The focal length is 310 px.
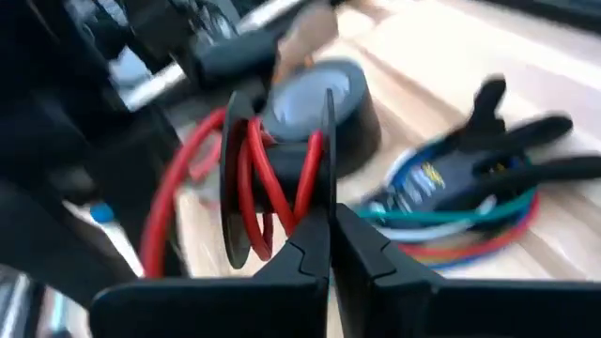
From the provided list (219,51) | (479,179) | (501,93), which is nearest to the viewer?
(219,51)

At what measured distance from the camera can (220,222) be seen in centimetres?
34.1

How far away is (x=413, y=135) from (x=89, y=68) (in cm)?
27.3

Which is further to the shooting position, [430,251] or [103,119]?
[430,251]

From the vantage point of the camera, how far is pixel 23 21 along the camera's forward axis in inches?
3.27

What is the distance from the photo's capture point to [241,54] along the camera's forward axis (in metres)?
0.119

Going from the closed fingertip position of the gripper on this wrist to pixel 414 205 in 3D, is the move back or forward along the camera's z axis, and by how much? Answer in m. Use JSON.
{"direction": "forward", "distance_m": 0.128}

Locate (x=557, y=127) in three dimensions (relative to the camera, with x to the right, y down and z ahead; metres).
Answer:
(0.193, -0.030, 0.227)

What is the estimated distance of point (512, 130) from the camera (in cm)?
23.4

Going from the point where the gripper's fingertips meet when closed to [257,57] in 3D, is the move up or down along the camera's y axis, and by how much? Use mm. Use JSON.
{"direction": "up", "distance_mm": 63}

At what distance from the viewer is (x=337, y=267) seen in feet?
0.293

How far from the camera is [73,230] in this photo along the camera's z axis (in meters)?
0.095

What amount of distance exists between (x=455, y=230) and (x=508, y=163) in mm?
71

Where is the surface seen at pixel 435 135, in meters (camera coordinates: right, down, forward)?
(0.131, -0.031, 0.293)

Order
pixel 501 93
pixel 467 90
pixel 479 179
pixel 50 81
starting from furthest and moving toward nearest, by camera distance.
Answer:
pixel 467 90 > pixel 501 93 > pixel 479 179 > pixel 50 81

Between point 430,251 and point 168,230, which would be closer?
point 168,230

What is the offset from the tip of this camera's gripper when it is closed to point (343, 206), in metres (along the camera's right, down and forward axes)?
(0.004, -0.006, -0.008)

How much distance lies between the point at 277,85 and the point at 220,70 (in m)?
0.209

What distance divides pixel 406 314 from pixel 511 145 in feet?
0.759

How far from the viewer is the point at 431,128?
0.986ft

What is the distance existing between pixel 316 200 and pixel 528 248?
19.1cm

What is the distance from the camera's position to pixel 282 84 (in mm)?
319

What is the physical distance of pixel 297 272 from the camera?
6.1cm

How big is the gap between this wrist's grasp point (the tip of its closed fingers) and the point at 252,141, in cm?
4.1

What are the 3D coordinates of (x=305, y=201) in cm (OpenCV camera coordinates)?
(0.2, 1.1, 10.1)

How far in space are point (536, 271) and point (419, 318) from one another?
0.700 feet

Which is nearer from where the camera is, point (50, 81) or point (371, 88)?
point (50, 81)
